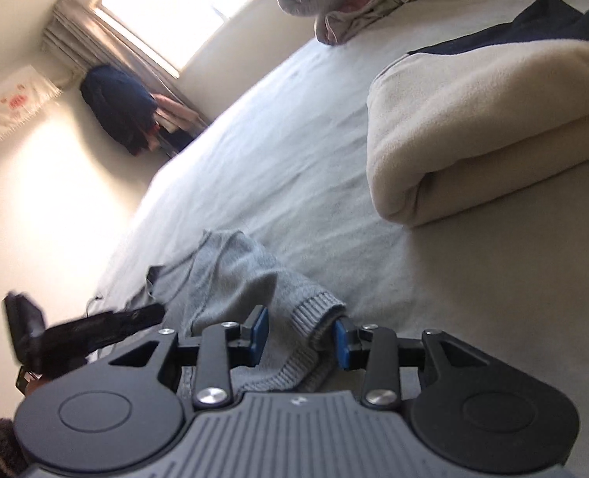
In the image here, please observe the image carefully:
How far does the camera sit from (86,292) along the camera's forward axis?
159.3 cm

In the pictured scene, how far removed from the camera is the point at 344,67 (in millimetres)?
437

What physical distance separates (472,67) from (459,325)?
0.13 meters

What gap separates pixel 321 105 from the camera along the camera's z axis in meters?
0.39

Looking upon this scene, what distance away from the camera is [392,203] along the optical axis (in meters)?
0.15

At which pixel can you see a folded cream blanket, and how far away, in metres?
(481, 132), 0.107 metres

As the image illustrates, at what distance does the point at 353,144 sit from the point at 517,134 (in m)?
0.17

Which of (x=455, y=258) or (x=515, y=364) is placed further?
(x=455, y=258)

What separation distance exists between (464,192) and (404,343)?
0.305 feet

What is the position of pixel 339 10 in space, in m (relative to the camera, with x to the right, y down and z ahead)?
(0.112, -0.576, 0.557)

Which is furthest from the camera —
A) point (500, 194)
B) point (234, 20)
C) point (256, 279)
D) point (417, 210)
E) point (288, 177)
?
point (234, 20)

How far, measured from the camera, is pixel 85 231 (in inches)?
68.13

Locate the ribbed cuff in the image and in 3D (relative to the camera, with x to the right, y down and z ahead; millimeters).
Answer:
[314, 315], at (9, 35, 130)

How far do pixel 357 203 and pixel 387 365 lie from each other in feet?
0.51

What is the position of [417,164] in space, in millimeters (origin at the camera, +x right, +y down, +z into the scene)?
(62, -38, 134)

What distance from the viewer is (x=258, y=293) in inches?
6.80

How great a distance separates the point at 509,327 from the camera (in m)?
0.09

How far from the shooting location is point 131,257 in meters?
0.81

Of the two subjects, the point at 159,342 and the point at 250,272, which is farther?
the point at 250,272
